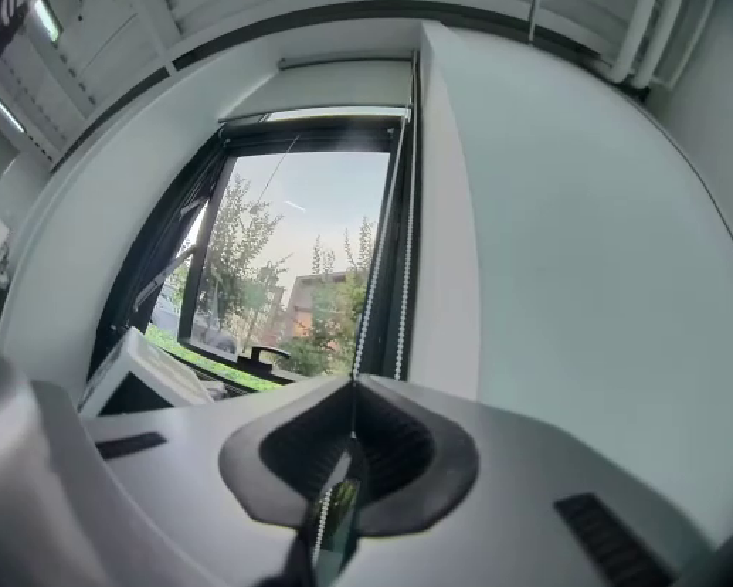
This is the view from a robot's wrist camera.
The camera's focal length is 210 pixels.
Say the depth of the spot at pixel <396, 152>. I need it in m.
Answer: ~0.490 metres
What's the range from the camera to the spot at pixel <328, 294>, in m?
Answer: ~0.570 metres
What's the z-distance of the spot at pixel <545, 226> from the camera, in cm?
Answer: ~8.5 centimetres
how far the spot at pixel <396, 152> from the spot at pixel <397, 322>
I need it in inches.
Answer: ~17.8 inches
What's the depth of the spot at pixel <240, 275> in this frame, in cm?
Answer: ~60.5 centimetres
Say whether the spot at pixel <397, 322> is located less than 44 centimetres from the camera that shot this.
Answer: Yes
